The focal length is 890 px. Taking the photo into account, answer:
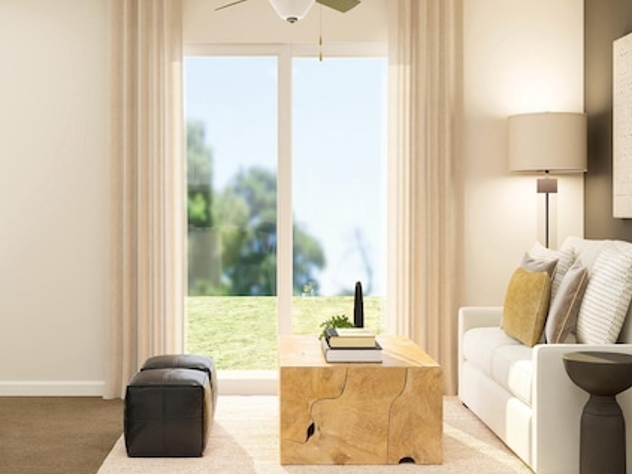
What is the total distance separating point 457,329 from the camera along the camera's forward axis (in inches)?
242

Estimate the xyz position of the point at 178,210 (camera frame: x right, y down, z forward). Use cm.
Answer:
(-94, -18, 602)

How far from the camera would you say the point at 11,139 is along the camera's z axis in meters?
6.00

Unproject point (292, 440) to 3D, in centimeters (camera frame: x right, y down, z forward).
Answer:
(-12, 98, 429)

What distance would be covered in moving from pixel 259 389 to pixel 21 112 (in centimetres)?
251

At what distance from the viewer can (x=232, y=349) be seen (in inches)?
247

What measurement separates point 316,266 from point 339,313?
366 mm

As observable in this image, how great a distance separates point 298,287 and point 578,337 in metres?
2.24

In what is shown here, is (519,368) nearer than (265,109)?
Yes

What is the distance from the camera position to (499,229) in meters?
6.26

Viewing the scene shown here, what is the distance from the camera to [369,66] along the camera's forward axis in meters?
6.26

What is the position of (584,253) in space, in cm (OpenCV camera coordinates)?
(150, 9, 505)

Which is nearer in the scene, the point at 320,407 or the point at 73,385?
the point at 320,407

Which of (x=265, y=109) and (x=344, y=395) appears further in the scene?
(x=265, y=109)

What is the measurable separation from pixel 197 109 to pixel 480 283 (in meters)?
2.32

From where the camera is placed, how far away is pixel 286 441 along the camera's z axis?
4.29 metres

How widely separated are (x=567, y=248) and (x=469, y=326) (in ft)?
2.60

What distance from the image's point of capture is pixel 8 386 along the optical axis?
6.03m

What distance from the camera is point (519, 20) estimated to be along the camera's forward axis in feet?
20.4

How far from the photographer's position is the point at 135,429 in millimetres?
4389

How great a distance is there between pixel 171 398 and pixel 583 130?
3.16 m
